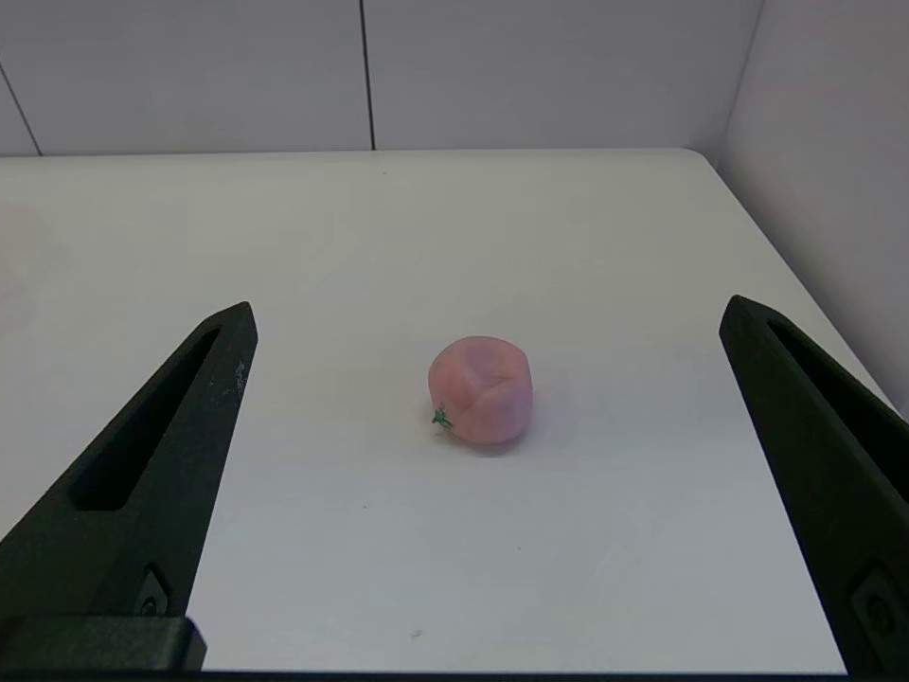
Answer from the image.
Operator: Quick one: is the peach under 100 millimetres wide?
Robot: yes
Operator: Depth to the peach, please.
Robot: Somewhere near 377 millimetres.
